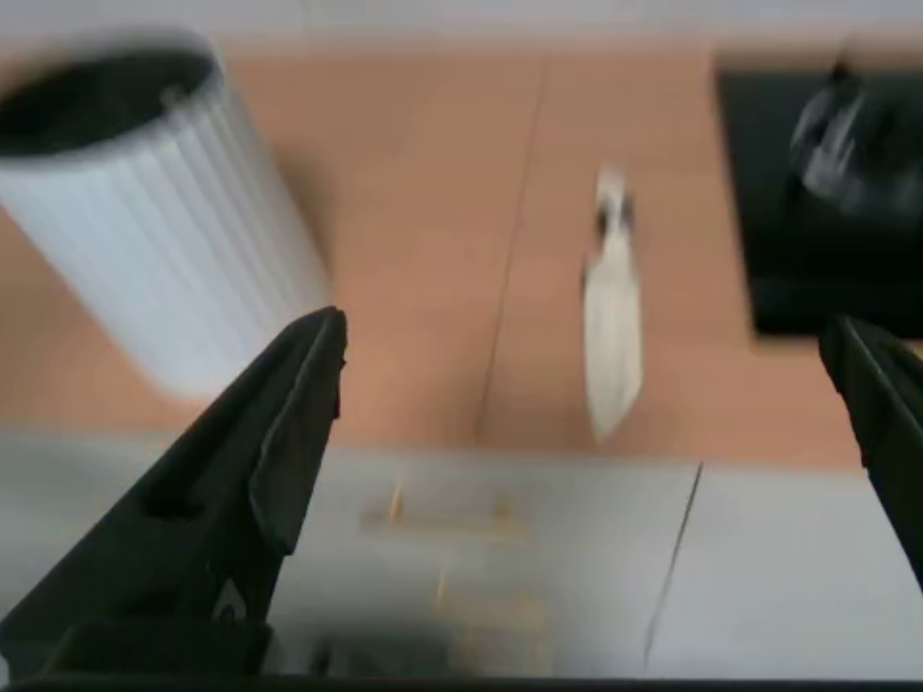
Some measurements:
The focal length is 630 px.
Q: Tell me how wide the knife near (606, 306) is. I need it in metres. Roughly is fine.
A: 0.04 m
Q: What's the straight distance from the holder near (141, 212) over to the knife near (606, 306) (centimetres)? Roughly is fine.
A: The distance is about 30 cm.
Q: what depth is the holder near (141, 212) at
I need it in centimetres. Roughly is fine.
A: Looks like 33 cm.
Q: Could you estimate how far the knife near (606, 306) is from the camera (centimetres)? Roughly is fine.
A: Estimated at 48 cm.
